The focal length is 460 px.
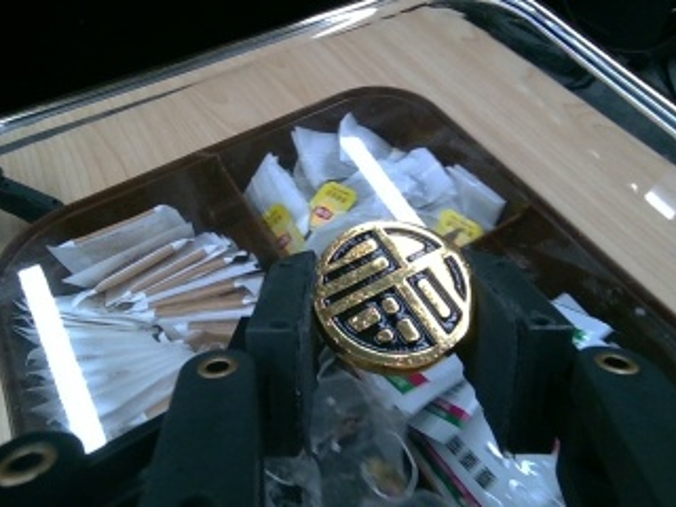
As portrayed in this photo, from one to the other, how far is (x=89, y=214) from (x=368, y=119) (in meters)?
0.172

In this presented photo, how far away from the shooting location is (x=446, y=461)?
191 mm

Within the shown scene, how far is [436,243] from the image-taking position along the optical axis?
0.098 meters

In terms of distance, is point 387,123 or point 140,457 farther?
point 387,123

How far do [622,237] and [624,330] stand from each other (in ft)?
0.354

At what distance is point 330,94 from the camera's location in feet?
1.259

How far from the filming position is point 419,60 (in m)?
0.407

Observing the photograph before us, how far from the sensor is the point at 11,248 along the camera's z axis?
226 mm

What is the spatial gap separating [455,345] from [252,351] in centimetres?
3.7

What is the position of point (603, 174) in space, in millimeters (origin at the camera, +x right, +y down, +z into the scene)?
(190, -57, 324)

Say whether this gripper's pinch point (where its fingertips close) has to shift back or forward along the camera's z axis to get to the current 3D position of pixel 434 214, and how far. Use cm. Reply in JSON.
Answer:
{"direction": "forward", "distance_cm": 13.9}

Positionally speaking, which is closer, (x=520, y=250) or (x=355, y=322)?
(x=355, y=322)

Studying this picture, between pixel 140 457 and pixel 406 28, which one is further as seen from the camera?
pixel 406 28

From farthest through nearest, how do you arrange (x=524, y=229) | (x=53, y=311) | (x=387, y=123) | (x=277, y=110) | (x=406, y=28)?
(x=406, y=28) → (x=277, y=110) → (x=387, y=123) → (x=524, y=229) → (x=53, y=311)

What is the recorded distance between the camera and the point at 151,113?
14.78 inches

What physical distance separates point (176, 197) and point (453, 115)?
22.4cm

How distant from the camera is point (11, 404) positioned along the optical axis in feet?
0.609

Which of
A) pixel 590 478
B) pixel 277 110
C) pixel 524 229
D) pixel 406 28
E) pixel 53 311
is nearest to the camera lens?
pixel 590 478

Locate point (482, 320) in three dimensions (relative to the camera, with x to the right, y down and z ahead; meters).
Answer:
(0.027, 0.012, 0.086)

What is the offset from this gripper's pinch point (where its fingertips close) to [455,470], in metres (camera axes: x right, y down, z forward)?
(0.037, 0.083, 0.075)

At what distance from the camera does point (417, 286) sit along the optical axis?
3.66 inches

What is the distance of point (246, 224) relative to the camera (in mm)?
258

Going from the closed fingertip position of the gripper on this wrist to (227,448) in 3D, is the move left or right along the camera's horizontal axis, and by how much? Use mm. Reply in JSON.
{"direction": "left", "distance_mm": 24}

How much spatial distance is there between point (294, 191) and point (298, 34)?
0.241m

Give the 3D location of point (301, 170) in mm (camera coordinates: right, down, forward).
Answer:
(-22, -51, 282)

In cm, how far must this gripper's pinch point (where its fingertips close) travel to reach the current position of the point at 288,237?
14.5

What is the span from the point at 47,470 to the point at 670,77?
1822mm
